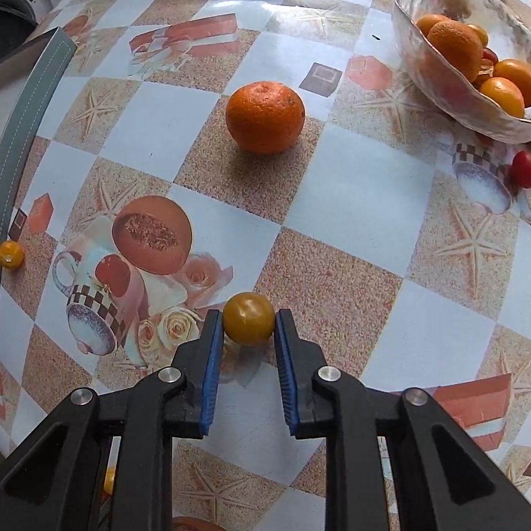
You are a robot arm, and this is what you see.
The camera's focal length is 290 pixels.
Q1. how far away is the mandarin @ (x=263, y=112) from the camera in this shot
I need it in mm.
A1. It's 120 millimetres away.

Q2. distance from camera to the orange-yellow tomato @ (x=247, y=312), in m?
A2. Close to 0.112 metres.

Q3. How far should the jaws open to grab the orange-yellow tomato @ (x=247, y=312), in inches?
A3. 0.8 inches or so.

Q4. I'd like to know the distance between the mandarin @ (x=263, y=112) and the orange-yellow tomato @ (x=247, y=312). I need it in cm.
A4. Roughly 8.5 centimetres.

